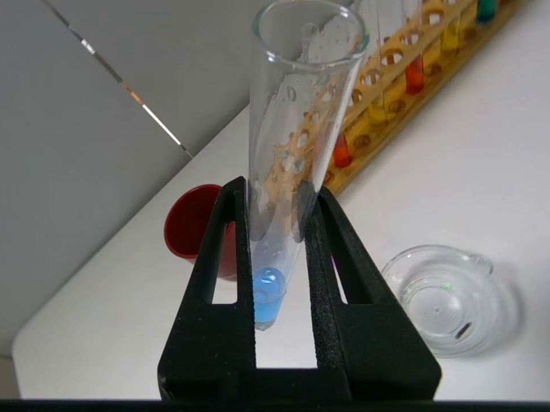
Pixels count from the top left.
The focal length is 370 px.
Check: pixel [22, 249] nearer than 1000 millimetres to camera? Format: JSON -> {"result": true}
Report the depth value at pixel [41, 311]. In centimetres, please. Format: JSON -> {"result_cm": 51.6}
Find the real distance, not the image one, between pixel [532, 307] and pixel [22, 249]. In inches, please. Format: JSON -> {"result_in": 21.9}
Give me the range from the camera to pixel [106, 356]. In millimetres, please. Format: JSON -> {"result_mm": 439}
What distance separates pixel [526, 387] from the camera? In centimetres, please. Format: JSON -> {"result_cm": 29.0}
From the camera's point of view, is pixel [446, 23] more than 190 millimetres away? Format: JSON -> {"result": true}
